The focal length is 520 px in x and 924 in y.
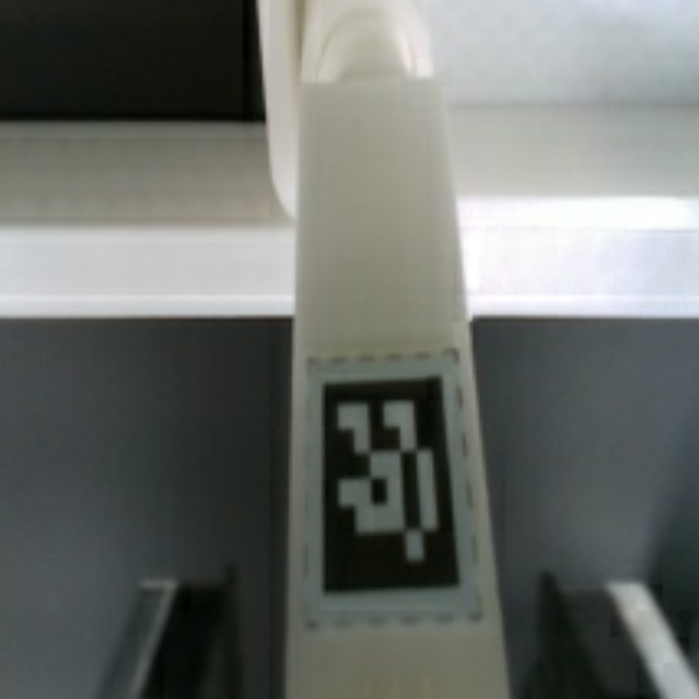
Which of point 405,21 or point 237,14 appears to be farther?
point 237,14

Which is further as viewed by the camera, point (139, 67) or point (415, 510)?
point (139, 67)

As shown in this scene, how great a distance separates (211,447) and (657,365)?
197 millimetres

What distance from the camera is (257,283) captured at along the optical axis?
0.518ft

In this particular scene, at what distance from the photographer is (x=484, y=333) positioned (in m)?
0.209

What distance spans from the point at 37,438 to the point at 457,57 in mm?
205

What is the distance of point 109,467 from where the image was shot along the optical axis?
0.248m

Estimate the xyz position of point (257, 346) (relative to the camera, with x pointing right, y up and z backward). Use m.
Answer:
(-0.038, 0.001, -0.212)

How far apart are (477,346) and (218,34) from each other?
0.395 ft

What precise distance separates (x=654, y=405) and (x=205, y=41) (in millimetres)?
205

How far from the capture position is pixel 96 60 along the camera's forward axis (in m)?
0.156

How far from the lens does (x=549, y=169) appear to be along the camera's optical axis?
150mm

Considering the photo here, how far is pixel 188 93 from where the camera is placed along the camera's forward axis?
6.34 inches

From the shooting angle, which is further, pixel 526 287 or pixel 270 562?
pixel 270 562

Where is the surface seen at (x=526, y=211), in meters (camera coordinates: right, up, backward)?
(0.050, 0.022, -0.147)

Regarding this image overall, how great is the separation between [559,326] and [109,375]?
0.186m

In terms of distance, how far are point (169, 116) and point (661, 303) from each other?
0.159 meters

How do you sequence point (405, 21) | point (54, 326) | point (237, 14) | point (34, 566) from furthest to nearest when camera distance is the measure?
point (34, 566), point (54, 326), point (237, 14), point (405, 21)

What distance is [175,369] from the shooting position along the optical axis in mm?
218

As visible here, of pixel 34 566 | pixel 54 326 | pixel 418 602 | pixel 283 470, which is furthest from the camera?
pixel 34 566

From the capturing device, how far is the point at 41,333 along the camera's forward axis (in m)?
0.209

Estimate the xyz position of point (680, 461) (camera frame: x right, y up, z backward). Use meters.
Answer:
(0.159, -0.030, -0.249)

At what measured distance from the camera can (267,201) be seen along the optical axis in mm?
153
